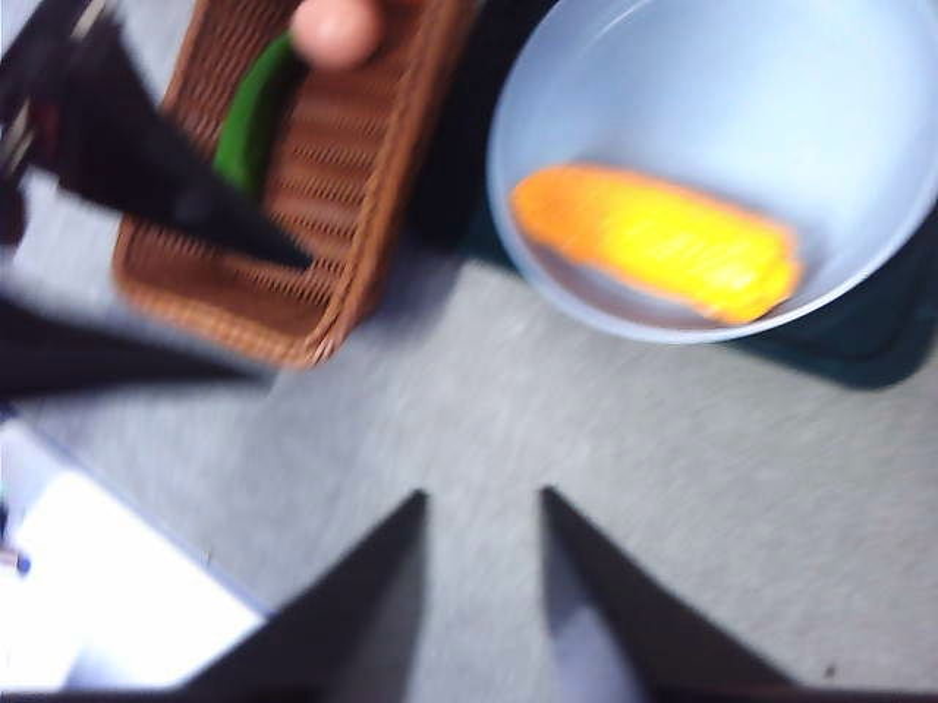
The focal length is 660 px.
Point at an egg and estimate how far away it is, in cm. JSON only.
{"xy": [337, 35], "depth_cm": 38.2}
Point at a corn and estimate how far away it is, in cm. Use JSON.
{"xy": [692, 249], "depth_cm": 26.9}
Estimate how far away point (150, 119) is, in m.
0.19
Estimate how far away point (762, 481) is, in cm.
28.8
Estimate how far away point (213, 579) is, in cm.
41.7
